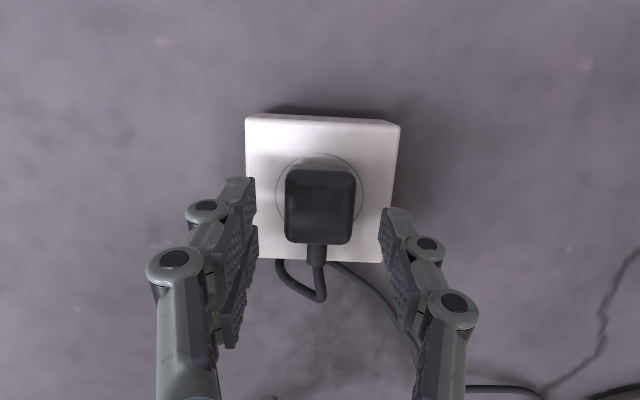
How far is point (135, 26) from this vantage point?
184 millimetres

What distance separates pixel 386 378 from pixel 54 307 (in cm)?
28.0

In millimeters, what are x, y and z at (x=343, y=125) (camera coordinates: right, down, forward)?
(12, -39, 164)

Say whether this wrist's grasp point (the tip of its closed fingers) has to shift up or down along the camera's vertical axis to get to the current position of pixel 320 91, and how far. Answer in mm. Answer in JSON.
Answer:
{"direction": "up", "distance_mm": 82}

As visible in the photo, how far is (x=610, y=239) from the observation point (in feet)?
0.758

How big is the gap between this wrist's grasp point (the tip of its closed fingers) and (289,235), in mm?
20

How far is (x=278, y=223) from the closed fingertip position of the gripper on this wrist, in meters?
0.043

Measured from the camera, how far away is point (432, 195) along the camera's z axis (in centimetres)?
21.9

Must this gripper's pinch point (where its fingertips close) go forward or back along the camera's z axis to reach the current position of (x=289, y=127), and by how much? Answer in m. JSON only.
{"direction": "forward", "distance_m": 0.019}

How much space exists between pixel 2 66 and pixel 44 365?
9.40 inches

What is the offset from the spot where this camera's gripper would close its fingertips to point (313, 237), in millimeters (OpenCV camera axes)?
(-3, 5, 13)

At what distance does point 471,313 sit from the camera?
0.303 feet

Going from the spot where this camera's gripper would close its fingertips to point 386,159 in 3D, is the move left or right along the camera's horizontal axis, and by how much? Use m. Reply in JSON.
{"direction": "right", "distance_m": 0.037}

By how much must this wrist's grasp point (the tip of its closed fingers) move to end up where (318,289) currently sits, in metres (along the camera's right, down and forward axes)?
(0.000, 0.035, 0.023)

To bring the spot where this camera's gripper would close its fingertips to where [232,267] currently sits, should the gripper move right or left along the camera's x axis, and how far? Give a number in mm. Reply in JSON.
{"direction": "left", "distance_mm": 29}

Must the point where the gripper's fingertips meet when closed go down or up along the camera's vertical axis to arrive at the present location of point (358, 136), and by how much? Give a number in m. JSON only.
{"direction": "up", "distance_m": 0.048}

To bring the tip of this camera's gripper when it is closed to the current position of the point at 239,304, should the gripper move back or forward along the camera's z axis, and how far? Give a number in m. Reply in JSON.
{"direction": "back", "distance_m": 0.029}

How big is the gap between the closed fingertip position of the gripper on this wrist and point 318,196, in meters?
0.016

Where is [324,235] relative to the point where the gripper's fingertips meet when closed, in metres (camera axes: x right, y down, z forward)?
(0.003, 0.004, 0.012)

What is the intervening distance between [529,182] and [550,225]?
4.0 centimetres
